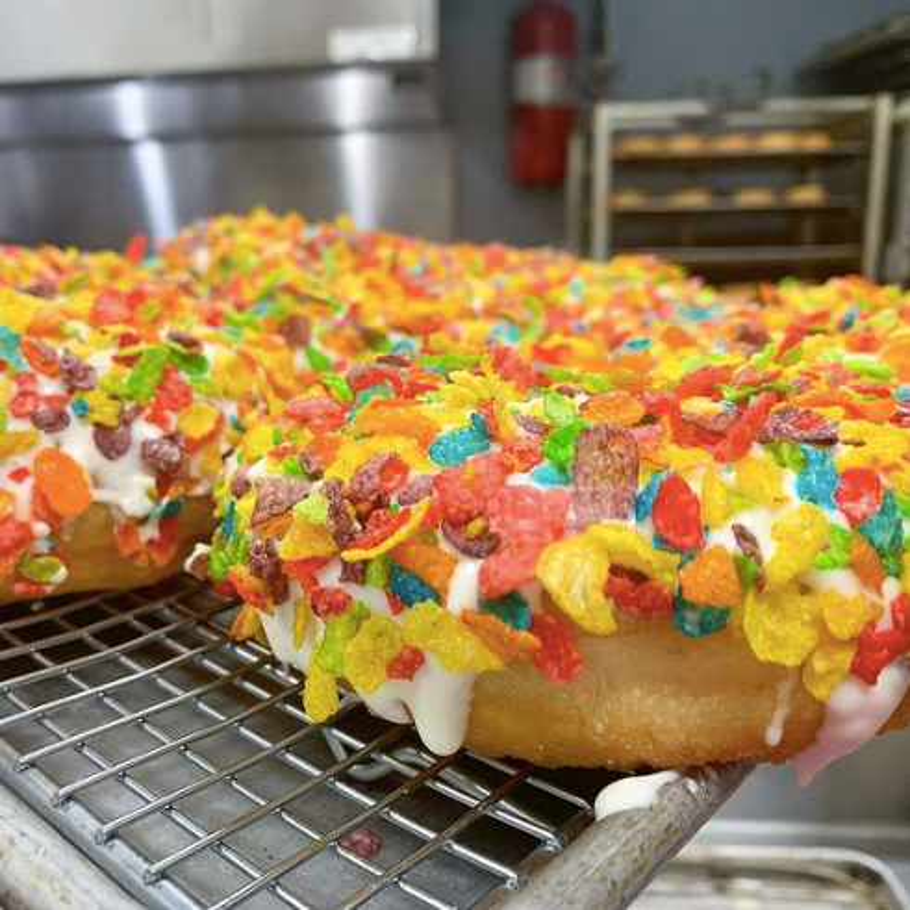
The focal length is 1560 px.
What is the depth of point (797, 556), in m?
0.151
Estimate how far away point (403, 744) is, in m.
0.169
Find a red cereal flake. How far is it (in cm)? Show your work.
Position in the image: (521, 536)
Opposite edges: (486, 599), (551, 488)
Size in pixels = √((551 − 486)² + (599 − 488)²) = 129 px
Real size ≈ 1.3 cm
Distance from the camera = focal length × real size ÷ size in pixels = 1560 × 1.3 ÷ 129 = 15.7 cm
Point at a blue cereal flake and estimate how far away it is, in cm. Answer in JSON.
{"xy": [886, 534], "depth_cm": 15.5}
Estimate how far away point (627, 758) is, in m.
0.159
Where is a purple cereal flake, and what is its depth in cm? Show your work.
Position in the image: (605, 473)
Opposite edges: (595, 523), (610, 423)
Size in pixels = √((610 − 595)² + (523 − 423)²) = 101 px
Real size ≈ 1.0 cm
Distance from the camera = focal length × real size ÷ size in pixels = 1560 × 1.0 ÷ 101 = 15.4 cm
